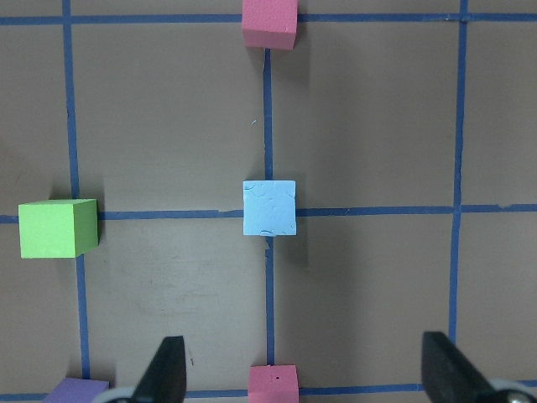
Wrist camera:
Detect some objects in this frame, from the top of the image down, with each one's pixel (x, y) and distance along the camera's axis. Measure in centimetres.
- pink cube: [267, 23], 41.2 cm
- blue cube: [269, 206], 42.4 cm
- green cube: [51, 228], 42.0 cm
- pink cube: [267, 384], 46.9 cm

